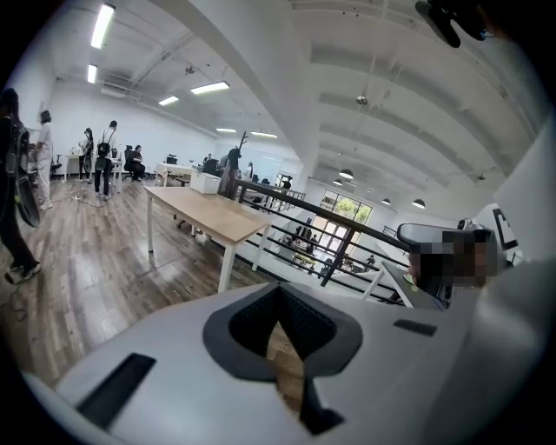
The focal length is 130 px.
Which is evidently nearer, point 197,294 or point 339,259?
point 197,294

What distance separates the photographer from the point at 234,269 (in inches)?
59.58

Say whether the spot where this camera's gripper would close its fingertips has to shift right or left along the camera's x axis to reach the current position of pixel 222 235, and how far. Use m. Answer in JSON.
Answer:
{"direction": "left", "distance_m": 0.330}

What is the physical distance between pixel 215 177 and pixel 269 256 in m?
1.310

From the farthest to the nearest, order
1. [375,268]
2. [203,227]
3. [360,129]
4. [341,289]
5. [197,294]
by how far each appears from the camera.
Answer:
[360,129], [341,289], [375,268], [197,294], [203,227]

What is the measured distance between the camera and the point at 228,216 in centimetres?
101.4

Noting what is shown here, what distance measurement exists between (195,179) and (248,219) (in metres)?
0.956

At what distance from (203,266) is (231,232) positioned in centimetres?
96.1

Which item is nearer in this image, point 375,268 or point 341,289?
point 375,268

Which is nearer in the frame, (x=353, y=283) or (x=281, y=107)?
(x=353, y=283)

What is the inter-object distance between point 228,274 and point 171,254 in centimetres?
108.6

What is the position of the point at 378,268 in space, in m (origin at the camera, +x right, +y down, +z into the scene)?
(1.167, 0.568, 1.252)

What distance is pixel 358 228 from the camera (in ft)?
4.176

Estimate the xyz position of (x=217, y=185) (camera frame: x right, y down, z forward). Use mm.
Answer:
(-773, -435, 1562)

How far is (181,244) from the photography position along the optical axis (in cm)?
156.3

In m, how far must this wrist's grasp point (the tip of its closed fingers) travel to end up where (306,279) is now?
1.705

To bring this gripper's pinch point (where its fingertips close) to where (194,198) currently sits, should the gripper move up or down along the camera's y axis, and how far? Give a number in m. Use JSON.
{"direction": "up", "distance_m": 0.258}

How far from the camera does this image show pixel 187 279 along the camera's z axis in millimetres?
1116

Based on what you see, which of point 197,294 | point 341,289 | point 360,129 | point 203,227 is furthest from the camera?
point 360,129

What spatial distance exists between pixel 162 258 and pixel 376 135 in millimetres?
5541

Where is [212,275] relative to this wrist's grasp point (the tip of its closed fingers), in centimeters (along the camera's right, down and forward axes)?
(-73.6, 57.7, 119.1)

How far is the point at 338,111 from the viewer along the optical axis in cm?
280.8

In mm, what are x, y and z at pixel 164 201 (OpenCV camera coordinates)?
(-912, -147, 856)

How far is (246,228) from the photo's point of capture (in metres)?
0.937

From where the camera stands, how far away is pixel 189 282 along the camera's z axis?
1.099 metres

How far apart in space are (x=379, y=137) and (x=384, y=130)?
16.13 inches

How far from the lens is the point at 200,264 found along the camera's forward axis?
138.4 cm
